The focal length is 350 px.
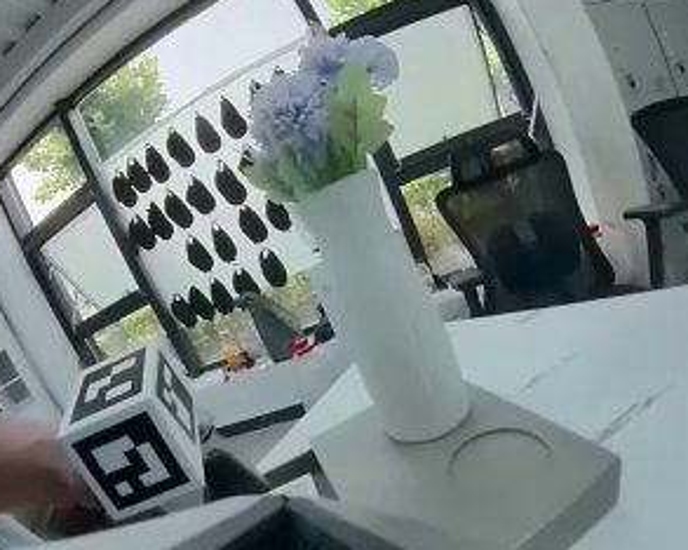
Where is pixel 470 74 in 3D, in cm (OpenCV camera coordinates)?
(74.8, -117.2, 195.2)

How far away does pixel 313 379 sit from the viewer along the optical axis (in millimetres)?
1669

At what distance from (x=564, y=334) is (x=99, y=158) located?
2.719 metres

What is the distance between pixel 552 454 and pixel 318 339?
1763 millimetres

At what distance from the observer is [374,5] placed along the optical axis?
188.8 cm

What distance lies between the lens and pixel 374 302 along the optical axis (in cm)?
28.4

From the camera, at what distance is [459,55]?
192.5cm

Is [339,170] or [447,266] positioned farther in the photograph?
[447,266]

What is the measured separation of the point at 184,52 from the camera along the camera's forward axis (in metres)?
1.957

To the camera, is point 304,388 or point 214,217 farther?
point 214,217

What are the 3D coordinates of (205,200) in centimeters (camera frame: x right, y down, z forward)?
(-85.6, -48.1, 212.2)

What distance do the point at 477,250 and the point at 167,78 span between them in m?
2.087

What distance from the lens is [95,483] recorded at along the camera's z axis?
0.149 metres

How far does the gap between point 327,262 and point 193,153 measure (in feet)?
6.985

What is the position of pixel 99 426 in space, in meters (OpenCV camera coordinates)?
(-0.130, 0.079, 0.151)

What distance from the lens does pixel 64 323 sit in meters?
2.285

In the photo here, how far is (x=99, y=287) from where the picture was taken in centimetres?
229.9

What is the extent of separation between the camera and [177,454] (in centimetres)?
16.4

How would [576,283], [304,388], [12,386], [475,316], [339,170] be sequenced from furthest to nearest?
[12,386] > [304,388] > [576,283] > [475,316] > [339,170]

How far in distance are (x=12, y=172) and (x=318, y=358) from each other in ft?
9.216

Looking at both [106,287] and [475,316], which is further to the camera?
[106,287]

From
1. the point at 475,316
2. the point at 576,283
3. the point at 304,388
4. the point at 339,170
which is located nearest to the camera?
the point at 339,170

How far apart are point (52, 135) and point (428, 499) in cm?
306.1
